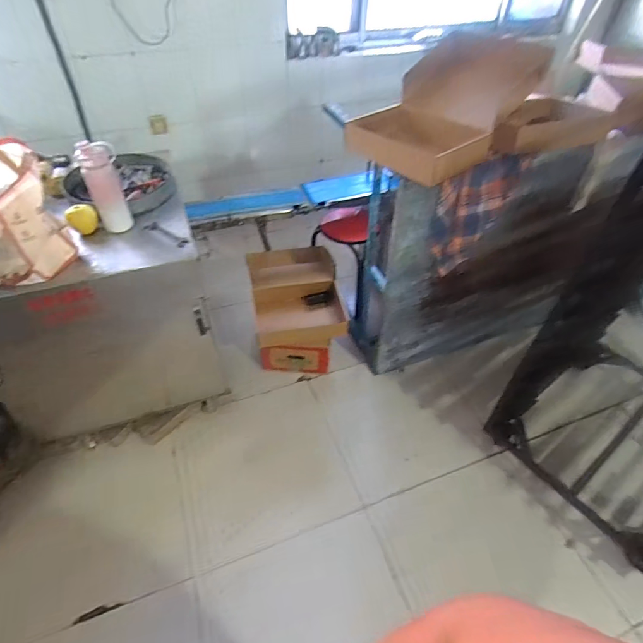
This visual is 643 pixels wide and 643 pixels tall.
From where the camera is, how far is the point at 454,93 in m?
1.269

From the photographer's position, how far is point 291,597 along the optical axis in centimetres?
127.4

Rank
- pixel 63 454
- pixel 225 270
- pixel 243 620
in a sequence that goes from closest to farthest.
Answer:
pixel 243 620
pixel 63 454
pixel 225 270

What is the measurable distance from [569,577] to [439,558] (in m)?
0.393

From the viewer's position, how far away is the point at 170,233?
1.252m

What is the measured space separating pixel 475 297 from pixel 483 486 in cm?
74.4

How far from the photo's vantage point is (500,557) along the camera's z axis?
133.7 cm

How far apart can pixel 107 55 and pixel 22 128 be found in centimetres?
54.2

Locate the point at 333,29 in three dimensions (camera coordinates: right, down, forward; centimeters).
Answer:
(6.6, -165.7, 230.9)

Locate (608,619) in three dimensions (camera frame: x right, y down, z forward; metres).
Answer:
(0.842, 0.875, 1.194)

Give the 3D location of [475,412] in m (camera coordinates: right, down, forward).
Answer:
(0.692, 0.411, 1.831)

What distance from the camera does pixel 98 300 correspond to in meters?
1.493

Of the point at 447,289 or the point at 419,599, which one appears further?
the point at 447,289

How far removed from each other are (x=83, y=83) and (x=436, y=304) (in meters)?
1.976

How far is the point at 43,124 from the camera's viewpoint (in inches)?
79.06

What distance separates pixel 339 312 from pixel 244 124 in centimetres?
142.3

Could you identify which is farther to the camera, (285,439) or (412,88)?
(285,439)

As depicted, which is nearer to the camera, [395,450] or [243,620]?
[243,620]

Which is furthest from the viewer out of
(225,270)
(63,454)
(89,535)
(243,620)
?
(225,270)

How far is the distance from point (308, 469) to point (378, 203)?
102.9 centimetres

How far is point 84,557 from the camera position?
132.3 cm

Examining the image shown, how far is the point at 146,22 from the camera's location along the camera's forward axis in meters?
1.882

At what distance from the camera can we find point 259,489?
1501mm
